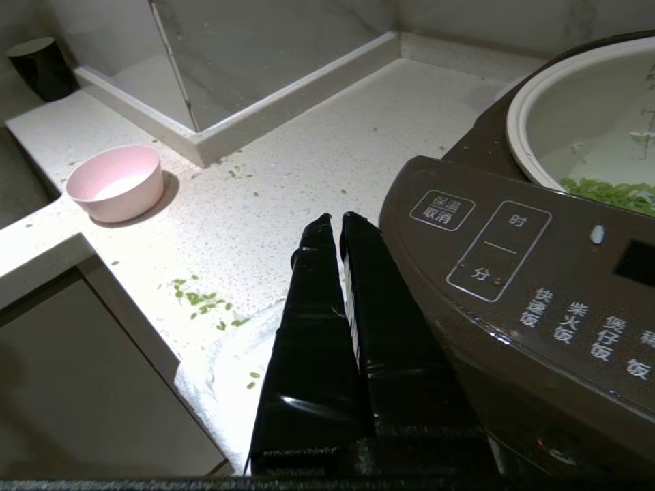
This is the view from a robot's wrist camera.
For this image, determine the depth of the spot at (325,198). [cm] Digits only.
50.8
For this image, determine the depth of the spot at (6,262). [cm] Digits only.
50.3
For this image, determine the depth of the spot at (598,417). [cm] Digits only.
12.3
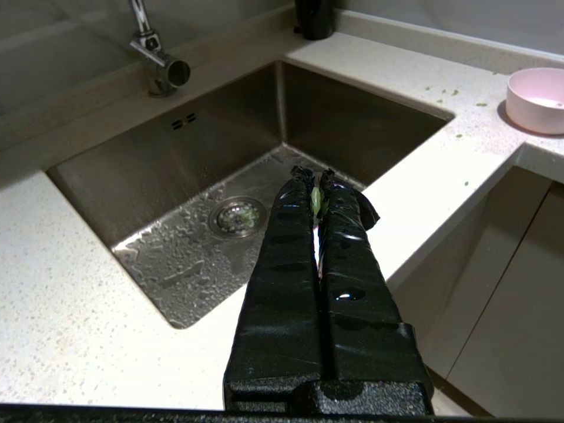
For this image, determine the depth of the spot at (529,36). [cm] Digits only.
61.3
For this image, determine the depth of the spot at (485,310). [cm] Digits only.
74.6
For this image, determine the depth of the spot at (42,128). [cm] Digits only.
63.4
